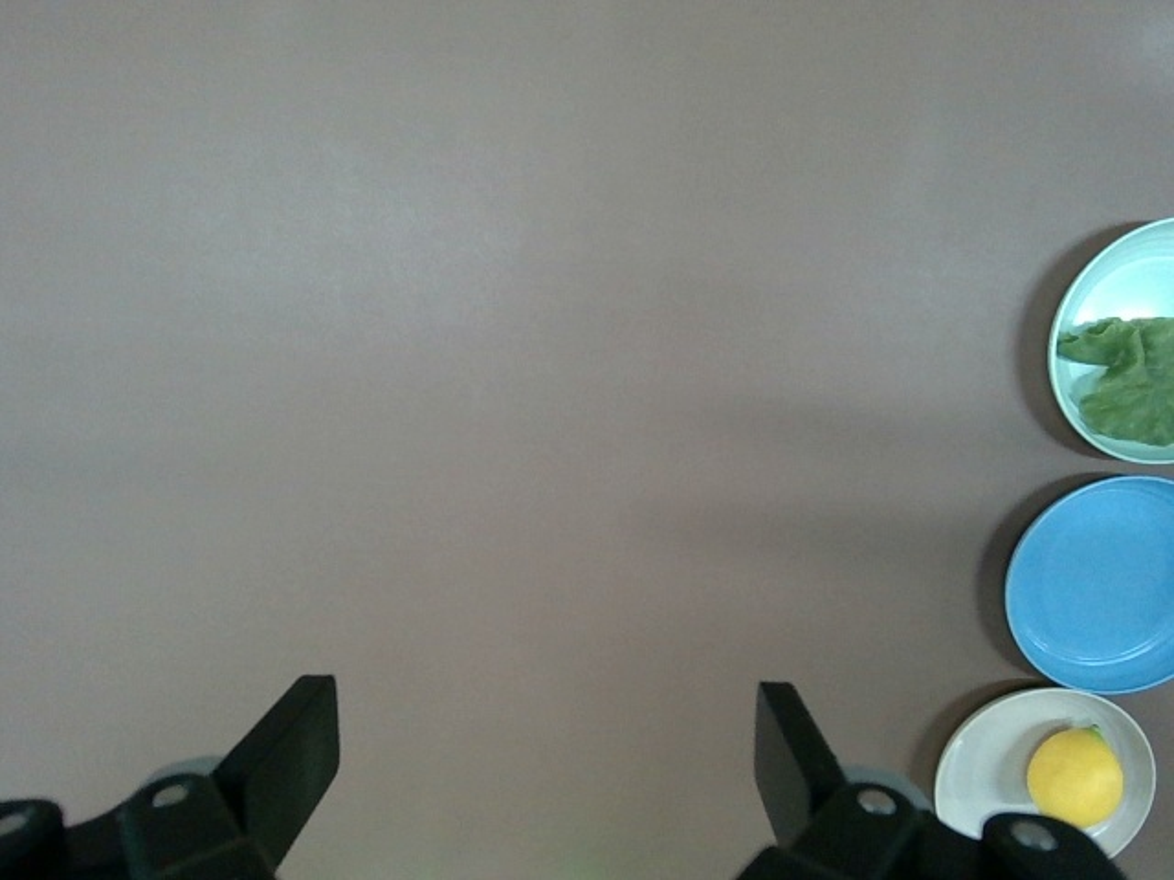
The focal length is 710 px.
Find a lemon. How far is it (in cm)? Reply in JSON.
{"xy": [1074, 770], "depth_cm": 60.4}
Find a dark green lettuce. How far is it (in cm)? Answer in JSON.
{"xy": [1127, 404], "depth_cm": 58.3}
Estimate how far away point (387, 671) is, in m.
0.648
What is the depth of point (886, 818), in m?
0.100
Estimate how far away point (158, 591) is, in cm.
63.6
